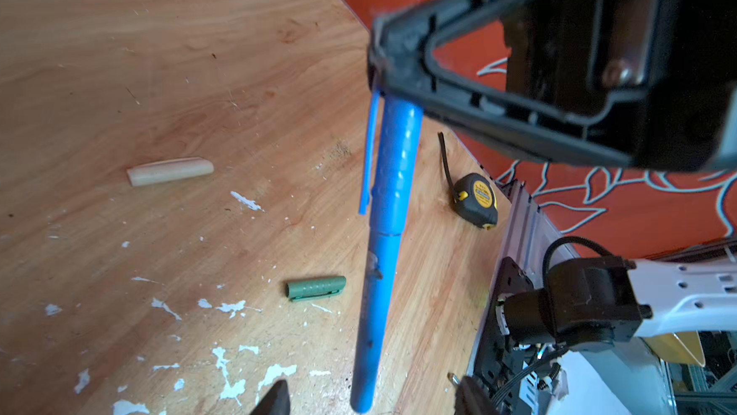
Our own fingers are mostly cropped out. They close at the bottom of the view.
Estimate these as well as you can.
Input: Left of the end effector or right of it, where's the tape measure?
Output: right
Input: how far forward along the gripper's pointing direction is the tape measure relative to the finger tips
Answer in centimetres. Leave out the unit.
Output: 33.0
